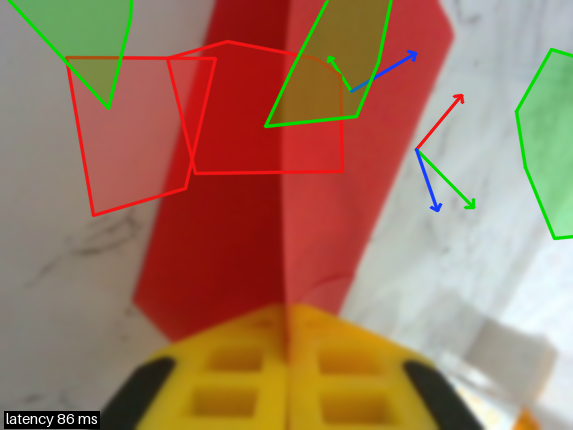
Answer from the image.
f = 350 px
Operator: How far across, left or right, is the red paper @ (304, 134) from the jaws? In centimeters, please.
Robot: 0.4 cm right
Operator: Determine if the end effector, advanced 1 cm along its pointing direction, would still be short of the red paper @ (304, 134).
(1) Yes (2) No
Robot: 1
